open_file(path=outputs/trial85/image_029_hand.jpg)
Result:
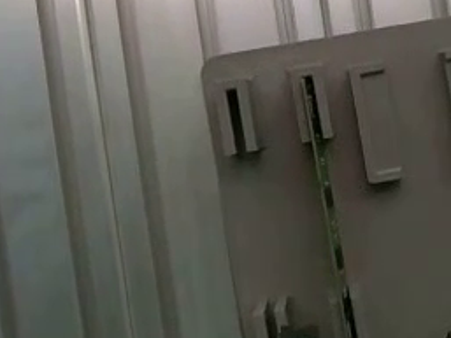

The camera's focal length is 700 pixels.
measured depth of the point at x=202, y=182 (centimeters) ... 36.1
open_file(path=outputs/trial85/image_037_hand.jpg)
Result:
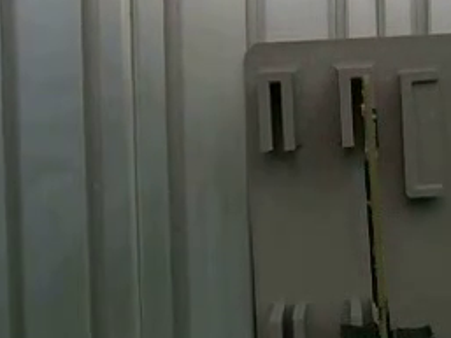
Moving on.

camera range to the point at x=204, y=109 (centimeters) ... 34.0
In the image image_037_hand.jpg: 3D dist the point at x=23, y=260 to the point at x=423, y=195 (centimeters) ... 19.5
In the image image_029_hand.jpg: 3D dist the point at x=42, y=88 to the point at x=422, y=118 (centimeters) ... 19.2
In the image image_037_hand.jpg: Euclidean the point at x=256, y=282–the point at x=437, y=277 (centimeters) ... 8.6
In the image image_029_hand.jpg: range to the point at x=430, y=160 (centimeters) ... 33.8
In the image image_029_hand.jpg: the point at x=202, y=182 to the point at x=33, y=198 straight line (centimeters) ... 8.5
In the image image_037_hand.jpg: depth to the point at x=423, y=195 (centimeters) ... 31.1
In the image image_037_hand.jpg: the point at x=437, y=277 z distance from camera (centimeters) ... 32.6
